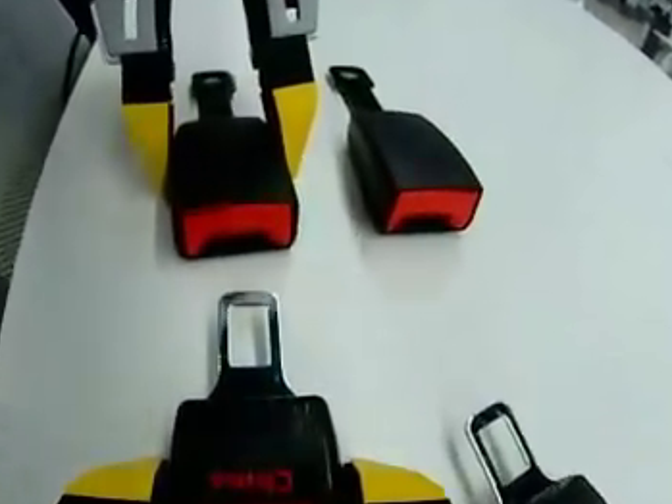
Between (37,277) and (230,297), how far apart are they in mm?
91

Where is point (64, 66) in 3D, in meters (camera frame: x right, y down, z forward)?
(-0.211, -0.158, 0.254)

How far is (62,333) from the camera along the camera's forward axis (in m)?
0.14

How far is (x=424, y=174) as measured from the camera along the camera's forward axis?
0.18 m

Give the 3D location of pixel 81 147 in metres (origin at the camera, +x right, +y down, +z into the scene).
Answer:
(-0.146, -0.065, 0.201)

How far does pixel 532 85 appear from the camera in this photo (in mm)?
355

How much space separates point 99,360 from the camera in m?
0.13

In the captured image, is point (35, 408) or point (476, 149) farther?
point (476, 149)

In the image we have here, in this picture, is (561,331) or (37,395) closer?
(37,395)

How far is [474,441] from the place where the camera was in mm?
134

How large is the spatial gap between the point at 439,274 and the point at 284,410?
4.04 inches

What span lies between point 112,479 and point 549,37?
2.295ft

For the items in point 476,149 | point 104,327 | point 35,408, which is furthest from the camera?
point 476,149

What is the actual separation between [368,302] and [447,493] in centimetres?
8.4

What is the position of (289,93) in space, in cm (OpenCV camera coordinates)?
(-1.9, -7.3, 17.8)

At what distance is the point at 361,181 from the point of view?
0.21 m

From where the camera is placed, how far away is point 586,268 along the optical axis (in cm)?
21.1

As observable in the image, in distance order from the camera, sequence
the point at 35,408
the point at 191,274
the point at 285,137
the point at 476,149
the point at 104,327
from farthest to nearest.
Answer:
the point at 476,149, the point at 285,137, the point at 191,274, the point at 104,327, the point at 35,408

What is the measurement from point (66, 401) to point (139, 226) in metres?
0.09

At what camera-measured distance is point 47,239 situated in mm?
159

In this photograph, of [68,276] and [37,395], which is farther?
[68,276]

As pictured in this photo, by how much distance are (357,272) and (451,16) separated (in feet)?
1.41

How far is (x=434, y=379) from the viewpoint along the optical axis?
0.15 meters
